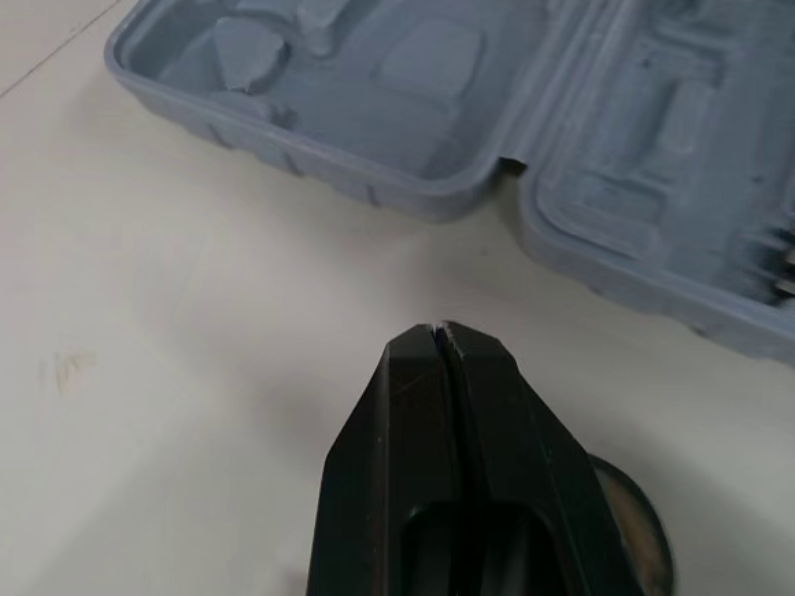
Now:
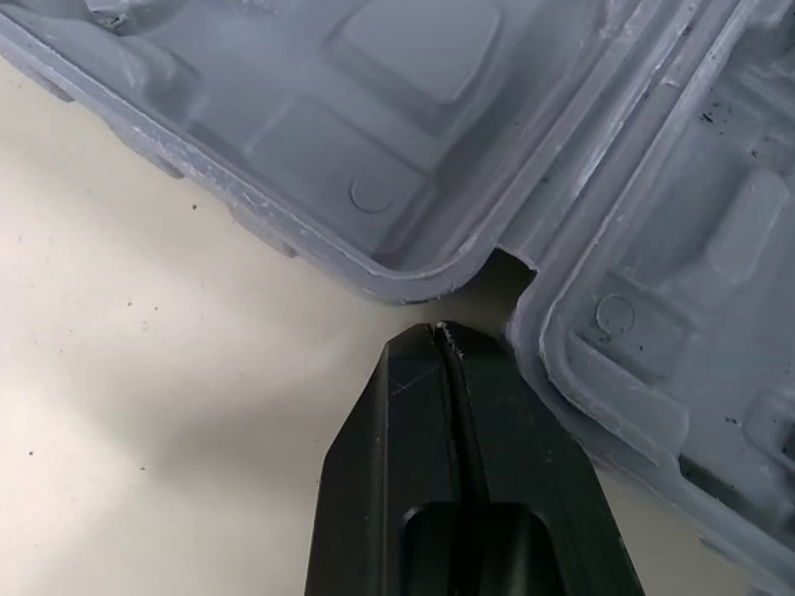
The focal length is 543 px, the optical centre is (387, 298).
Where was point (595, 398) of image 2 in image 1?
moved
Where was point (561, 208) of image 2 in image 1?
moved
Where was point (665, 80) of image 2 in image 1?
moved
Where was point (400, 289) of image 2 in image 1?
moved
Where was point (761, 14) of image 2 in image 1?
moved
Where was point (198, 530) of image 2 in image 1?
out of view
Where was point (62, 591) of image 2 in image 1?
out of view
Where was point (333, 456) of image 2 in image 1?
on the gripper
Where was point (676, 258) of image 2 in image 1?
moved
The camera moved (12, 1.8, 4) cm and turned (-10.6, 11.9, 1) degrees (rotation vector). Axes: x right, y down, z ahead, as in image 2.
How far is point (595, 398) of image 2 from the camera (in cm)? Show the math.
In image 1: it moved, so can't triangulate
Depth ≈ 8.1 cm
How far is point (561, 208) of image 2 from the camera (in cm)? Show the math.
In image 1: it moved, so can't triangulate
Depth ≈ 8.9 cm
